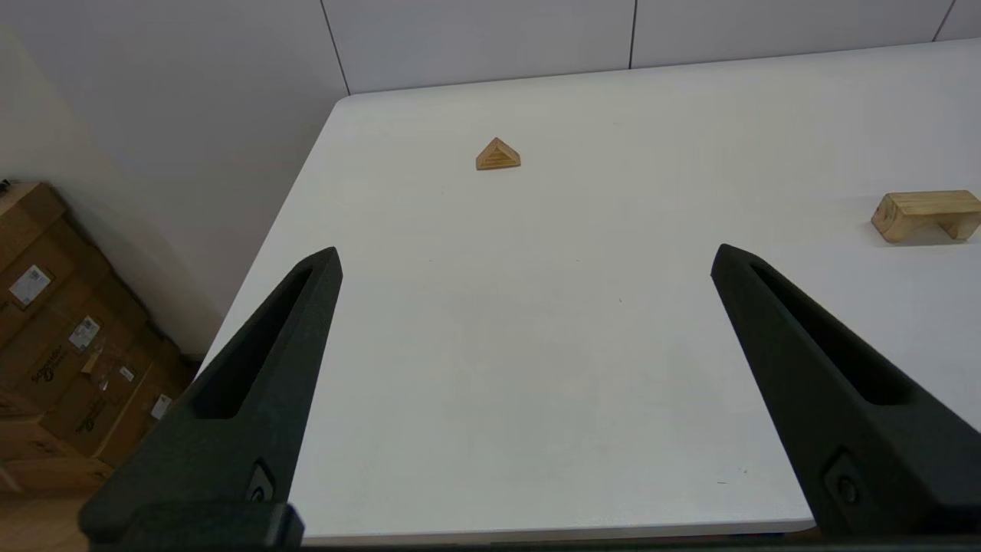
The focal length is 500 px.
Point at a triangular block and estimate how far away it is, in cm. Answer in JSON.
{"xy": [499, 158], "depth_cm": 52.6}
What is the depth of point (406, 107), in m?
0.658
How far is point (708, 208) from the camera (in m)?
0.453
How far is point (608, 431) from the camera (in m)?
0.307
